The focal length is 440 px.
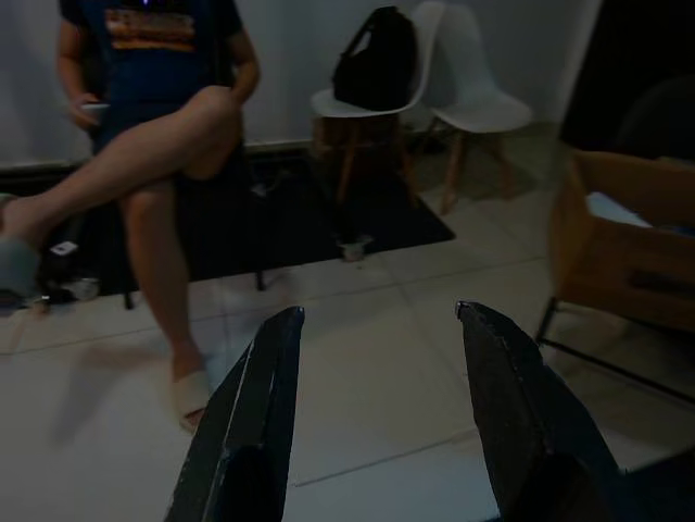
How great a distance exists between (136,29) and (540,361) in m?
1.232

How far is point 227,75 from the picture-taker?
48.67 inches

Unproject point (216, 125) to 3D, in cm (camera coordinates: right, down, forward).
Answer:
(-25.4, -25.0, 86.0)

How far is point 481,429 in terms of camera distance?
3.80 inches

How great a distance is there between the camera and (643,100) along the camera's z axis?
0.906 m

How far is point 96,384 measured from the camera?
40.28 inches

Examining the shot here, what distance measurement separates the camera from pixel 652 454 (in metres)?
0.898

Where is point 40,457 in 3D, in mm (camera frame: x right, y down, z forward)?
(-608, 404, 876)

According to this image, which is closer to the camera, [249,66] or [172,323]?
[172,323]

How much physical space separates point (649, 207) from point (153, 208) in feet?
3.214

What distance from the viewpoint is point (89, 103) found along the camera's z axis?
3.362ft

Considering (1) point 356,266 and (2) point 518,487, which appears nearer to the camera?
(2) point 518,487

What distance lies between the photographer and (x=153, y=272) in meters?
0.907

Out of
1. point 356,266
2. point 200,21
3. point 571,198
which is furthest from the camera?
point 356,266

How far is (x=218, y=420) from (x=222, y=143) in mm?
901

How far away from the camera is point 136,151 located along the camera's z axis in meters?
0.836

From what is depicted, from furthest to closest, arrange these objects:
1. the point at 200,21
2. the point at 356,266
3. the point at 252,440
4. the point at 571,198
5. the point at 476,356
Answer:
the point at 356,266, the point at 200,21, the point at 571,198, the point at 476,356, the point at 252,440

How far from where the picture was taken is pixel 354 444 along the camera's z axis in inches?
35.68

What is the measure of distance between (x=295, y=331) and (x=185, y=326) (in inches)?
38.10

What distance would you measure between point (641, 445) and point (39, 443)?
1238 millimetres

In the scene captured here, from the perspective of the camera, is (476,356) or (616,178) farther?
(616,178)

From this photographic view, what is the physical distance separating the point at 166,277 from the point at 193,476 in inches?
36.69

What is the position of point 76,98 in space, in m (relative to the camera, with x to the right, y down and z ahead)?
(-0.650, -0.374, 1.059)
